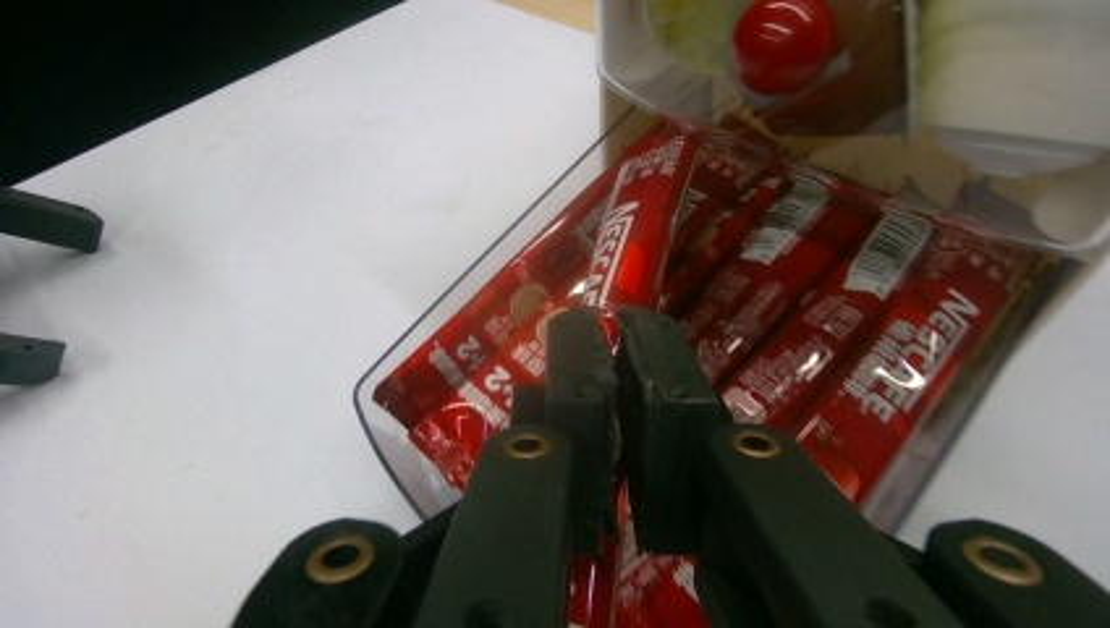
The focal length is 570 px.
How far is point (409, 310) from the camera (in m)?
0.253
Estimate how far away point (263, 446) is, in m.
0.217
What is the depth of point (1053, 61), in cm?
9.6
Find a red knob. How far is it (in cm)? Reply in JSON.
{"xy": [784, 32], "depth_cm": 9.8}
